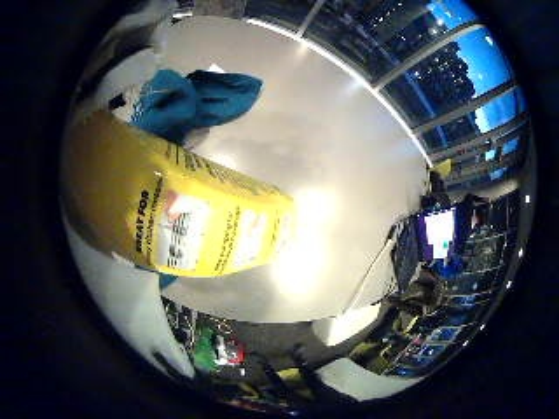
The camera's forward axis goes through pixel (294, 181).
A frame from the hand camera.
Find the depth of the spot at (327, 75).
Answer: 0.431 m
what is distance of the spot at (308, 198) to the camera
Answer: 0.281 m
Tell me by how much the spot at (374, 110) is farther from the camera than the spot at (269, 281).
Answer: 0.325 m
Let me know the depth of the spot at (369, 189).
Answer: 0.379 m
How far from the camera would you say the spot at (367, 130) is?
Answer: 0.453 m
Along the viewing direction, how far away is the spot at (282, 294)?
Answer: 0.206 m
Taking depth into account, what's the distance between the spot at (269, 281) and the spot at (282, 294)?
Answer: 0.042 m
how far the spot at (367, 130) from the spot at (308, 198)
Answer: 0.375 m
